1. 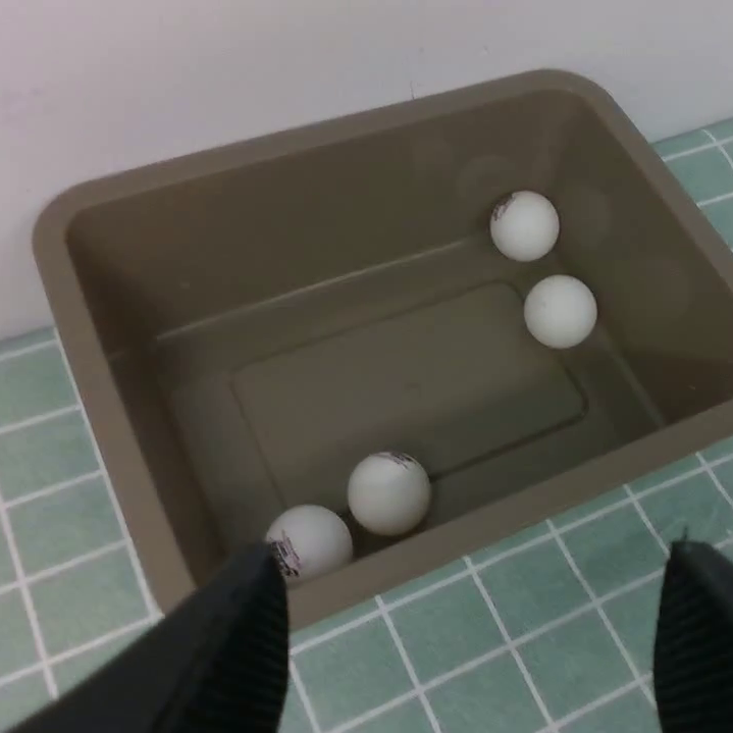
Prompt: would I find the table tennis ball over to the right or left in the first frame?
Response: Right

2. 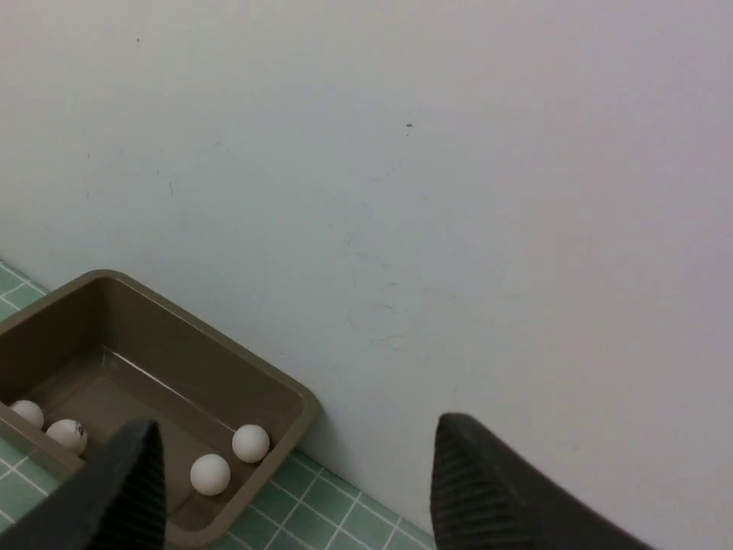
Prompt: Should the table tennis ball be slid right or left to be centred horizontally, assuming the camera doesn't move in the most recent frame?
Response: Right

